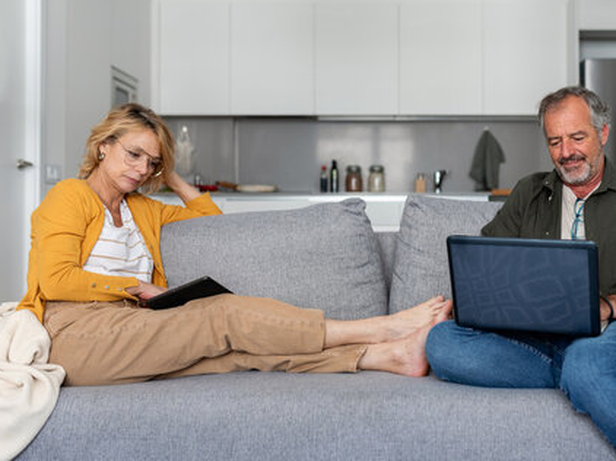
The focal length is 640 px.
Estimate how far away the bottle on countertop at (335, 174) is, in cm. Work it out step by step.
Opposite edges: (334, 159), (334, 193)
True size: about 28.6 cm
Size in pixels = 193 - 159 = 34 px
Depth = focal length * true size / size in pixels = 640 * 28.6 / 34 = 538.4 cm
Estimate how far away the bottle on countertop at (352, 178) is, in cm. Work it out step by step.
Opposite edges: (354, 164), (353, 192)
True size: about 23.8 cm
Size in pixels = sqrt((354 - 353)^2 + (192 - 164)^2) = 28 px
Depth = focal length * true size / size in pixels = 640 * 23.8 / 28 = 544.0 cm
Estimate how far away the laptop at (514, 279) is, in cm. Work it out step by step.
Opposite edges: (450, 282), (599, 290)
True size: about 32.8 cm
Size in pixels = sqrt((599 - 450)^2 + (290 - 282)^2) = 149 px
Depth = focal length * true size / size in pixels = 640 * 32.8 / 149 = 140.9 cm
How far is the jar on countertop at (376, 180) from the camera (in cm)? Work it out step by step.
Opposite edges: (376, 164), (376, 193)
True size: about 24.6 cm
Size in pixels = 193 - 164 = 29 px
Depth = focal length * true size / size in pixels = 640 * 24.6 / 29 = 542.9 cm
